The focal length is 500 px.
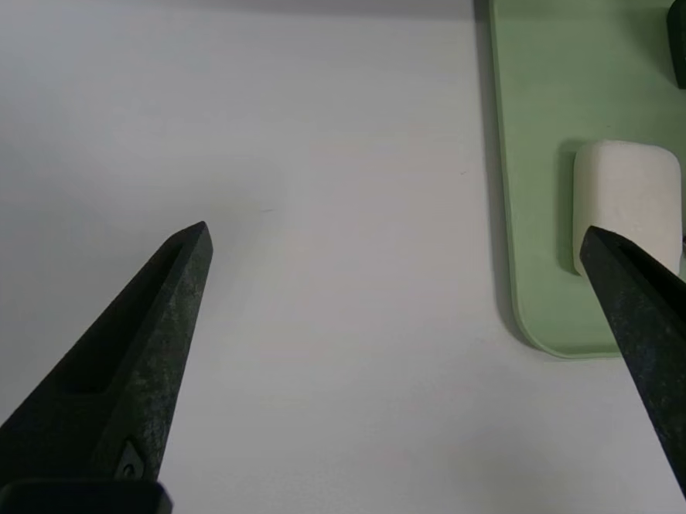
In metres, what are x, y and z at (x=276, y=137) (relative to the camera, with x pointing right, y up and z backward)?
(-0.040, 0.072, -0.304)

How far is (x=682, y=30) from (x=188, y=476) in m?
0.420

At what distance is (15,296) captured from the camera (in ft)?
0.901

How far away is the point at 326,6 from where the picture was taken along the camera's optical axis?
0.321 m

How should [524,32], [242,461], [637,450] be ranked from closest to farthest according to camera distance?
[242,461] → [637,450] → [524,32]

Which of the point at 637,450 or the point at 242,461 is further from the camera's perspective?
the point at 637,450

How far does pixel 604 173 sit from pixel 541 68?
88 millimetres

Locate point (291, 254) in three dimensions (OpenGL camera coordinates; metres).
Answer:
(-0.030, 0.001, -0.294)

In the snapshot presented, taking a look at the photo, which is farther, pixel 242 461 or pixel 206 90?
pixel 206 90

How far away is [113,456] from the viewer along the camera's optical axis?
0.232ft

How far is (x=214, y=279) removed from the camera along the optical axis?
28.7 cm

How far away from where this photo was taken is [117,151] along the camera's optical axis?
0.293m

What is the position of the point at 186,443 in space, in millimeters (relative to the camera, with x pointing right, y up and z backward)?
(-85, -101, -273)

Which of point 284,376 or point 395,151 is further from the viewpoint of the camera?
point 395,151

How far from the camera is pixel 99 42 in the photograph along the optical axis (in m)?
0.301

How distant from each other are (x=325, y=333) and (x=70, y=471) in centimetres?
22.8

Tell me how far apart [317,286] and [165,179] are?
0.108 metres

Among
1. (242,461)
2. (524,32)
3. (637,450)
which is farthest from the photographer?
(524,32)

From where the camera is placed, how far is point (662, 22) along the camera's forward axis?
34.6 cm

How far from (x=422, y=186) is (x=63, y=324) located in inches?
8.68

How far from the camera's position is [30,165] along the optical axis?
286 mm

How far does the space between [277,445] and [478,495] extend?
120mm

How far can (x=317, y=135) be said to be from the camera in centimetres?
30.7
